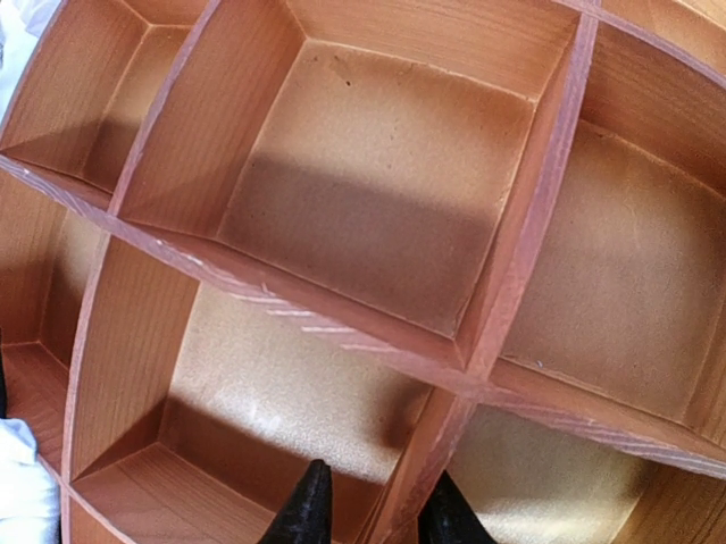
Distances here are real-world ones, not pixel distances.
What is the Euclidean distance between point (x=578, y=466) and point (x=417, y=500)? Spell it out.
Seven centimetres.
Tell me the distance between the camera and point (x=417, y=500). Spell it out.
Seven centimetres.
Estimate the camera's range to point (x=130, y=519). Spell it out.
Eight centimetres.
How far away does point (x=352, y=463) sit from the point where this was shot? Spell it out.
Eleven centimetres.
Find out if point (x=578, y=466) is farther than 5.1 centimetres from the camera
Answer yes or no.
Yes.
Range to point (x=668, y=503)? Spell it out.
Eight centimetres.
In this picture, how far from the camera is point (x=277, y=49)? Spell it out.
Eleven centimetres.
